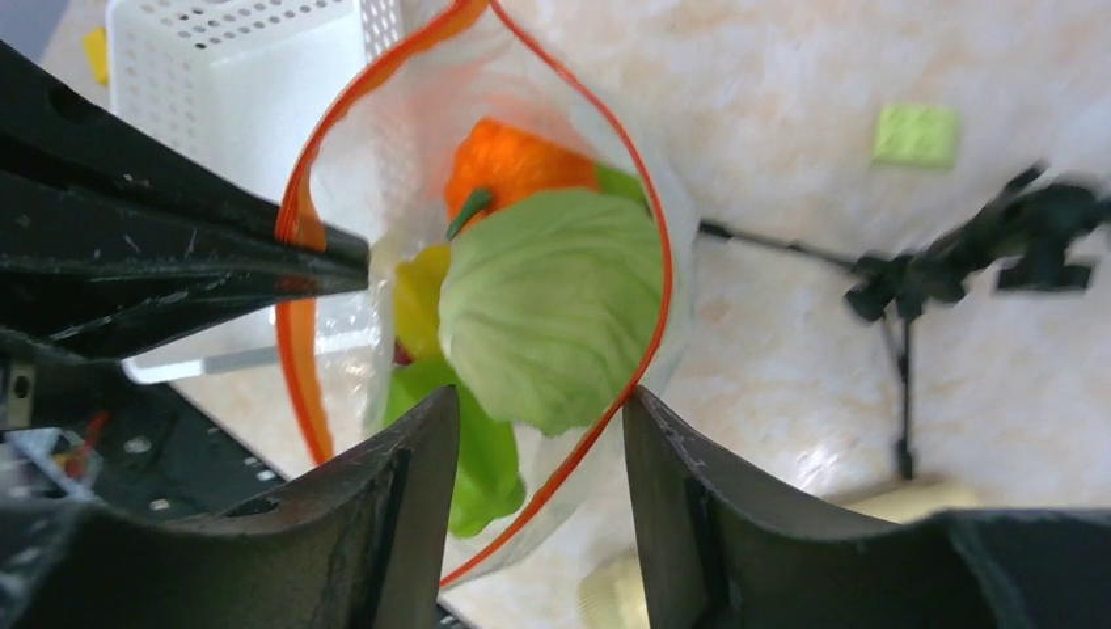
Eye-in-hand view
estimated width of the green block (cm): 4.6
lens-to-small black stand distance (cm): 20.9
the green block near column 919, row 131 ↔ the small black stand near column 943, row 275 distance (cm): 17.8
